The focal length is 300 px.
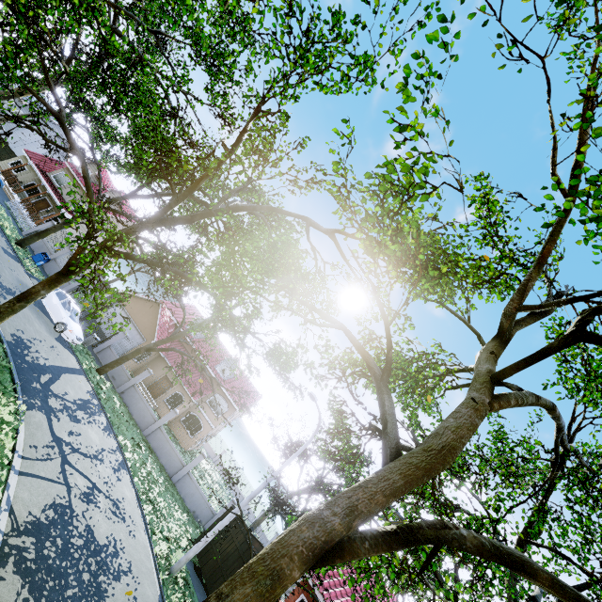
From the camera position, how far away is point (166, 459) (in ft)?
67.6

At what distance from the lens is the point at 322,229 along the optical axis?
10.4m

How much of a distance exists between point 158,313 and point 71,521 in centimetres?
2211

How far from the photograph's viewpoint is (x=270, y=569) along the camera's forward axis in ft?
10.6

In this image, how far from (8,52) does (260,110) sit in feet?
18.0

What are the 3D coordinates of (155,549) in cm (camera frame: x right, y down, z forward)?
(-591, 1012, 1224)

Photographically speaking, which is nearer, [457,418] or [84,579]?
[457,418]

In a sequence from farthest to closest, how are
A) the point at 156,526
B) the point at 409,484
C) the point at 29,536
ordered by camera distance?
the point at 156,526
the point at 29,536
the point at 409,484

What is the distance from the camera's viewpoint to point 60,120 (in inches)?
339

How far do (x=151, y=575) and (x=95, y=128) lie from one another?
1002 inches

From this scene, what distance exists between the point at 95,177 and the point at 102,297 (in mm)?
35640

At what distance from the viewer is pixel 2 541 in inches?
252

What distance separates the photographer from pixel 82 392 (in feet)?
51.5

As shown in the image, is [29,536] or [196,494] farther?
[196,494]

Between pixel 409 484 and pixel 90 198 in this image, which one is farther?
pixel 90 198

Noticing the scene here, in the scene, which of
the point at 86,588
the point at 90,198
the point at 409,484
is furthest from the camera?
the point at 90,198

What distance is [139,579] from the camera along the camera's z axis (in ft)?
32.7

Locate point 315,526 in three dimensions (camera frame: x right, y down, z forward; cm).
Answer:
(17, 261, 349)

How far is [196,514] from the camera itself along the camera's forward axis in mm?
19625

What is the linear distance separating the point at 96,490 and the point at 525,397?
543 inches

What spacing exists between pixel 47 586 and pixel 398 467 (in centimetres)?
851

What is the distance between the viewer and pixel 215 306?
12.7 meters

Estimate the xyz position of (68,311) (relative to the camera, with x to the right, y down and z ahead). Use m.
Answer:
(-14.27, 0.66, 18.45)
